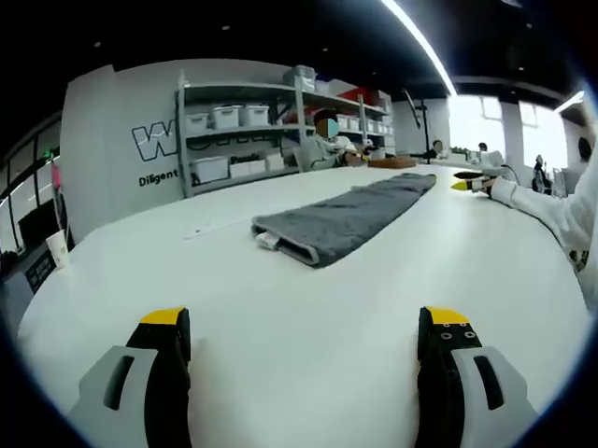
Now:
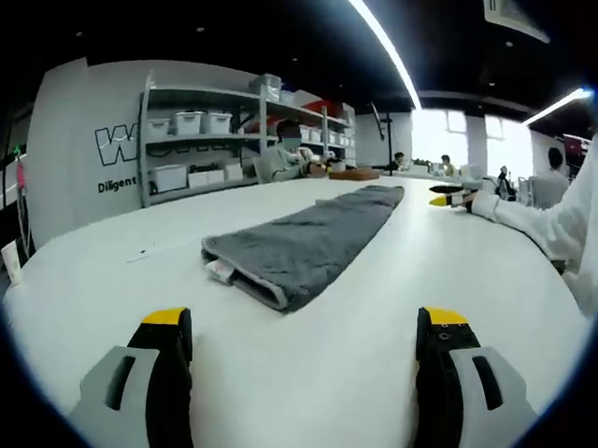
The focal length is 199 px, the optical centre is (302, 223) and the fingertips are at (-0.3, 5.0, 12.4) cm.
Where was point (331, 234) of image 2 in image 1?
[360, 214]
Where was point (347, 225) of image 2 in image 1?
[375, 207]
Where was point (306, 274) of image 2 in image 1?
[335, 240]
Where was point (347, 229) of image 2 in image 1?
[375, 210]
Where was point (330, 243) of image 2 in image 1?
[358, 220]
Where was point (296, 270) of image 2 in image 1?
[327, 238]
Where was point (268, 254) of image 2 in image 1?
[306, 227]
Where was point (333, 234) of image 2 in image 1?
[361, 214]
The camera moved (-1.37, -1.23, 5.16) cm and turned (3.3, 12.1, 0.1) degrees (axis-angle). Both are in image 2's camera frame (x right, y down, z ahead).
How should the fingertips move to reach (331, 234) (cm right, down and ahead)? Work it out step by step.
Same point in image 1: (360, 214)
Lens distortion: too large to triangulate
Estimated depth ≈ 27.2 cm
Right of the camera = (x - centre x) × depth / focal length = (331 - 302) × 27.2 / 199 = 4.0 cm
Down from the camera = (y - centre y) × depth / focal length = (234 - 223) × 27.2 / 199 = 1.5 cm
Offset = (right, down, depth) - fingertips = (4.0, 1.5, 27.2) - (-0.3, 5.0, 12.4) = (4.3, -3.5, 14.8) cm
Between the fingers? no
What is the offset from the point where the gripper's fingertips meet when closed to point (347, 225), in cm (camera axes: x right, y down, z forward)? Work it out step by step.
Same point in image 1: (375, 207)
Lens distortion: too large to triangulate
Estimated depth ≈ 30.8 cm
Right of the camera = (x - centre x) × depth / focal length = (347 - 302) × 30.8 / 199 = 7.0 cm
Down from the camera = (y - centre y) × depth / focal length = (225 - 223) × 30.8 / 199 = 0.3 cm
Offset = (right, down, depth) - fingertips = (7.0, 0.3, 30.8) - (-0.3, 5.0, 12.4) = (7.3, -4.7, 18.4) cm
Between the fingers? no
